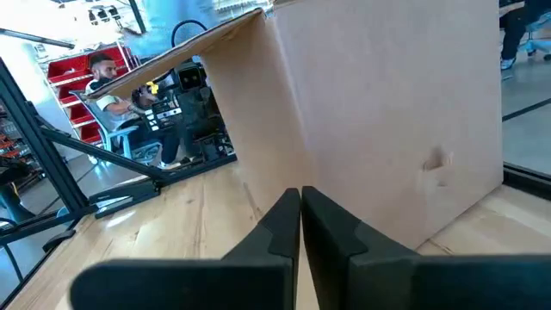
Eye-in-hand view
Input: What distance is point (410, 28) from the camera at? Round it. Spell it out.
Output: twenty-two centimetres
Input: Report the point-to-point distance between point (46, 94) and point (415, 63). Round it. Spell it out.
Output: four hundred twenty-five centimetres
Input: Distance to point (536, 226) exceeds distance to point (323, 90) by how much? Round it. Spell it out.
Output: eight centimetres
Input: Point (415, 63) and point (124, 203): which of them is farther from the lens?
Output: point (124, 203)
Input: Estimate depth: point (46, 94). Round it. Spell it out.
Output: three hundred thirty-one centimetres
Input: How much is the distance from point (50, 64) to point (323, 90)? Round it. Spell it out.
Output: four hundred twenty-five centimetres
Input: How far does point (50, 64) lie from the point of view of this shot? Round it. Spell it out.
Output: three hundred thirty centimetres
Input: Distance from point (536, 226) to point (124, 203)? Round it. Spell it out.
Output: seventy-three centimetres
